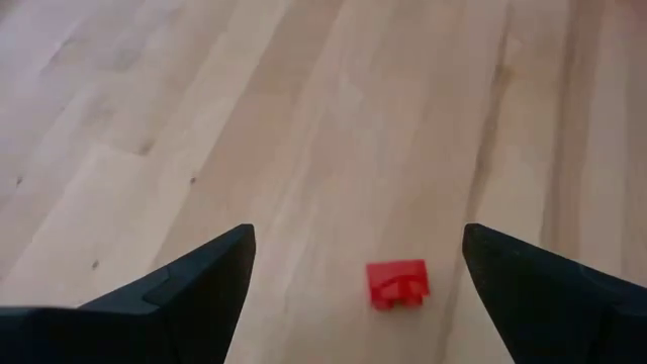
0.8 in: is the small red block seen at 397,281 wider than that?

yes

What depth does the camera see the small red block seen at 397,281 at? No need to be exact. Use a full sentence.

The camera depth at the small red block seen at 397,281 is 8 in.

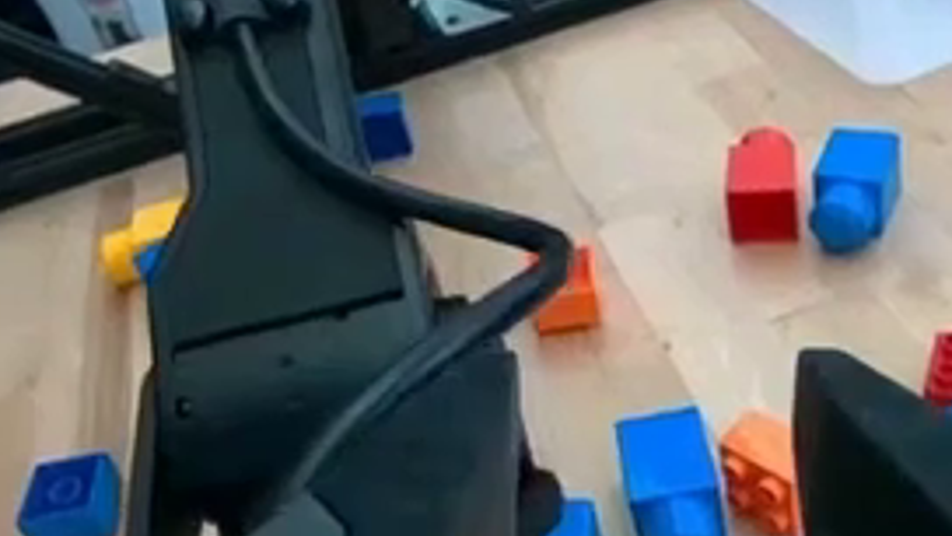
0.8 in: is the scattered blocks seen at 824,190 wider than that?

yes

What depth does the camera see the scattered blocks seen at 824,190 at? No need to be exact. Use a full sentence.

The camera depth at the scattered blocks seen at 824,190 is 20 in.

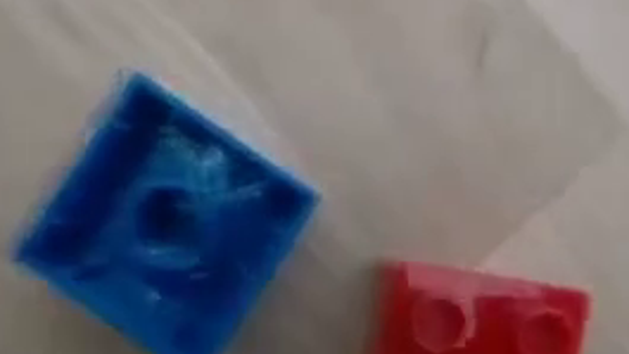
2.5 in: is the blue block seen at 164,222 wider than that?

no

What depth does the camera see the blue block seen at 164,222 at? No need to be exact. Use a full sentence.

The camera depth at the blue block seen at 164,222 is 4 in.

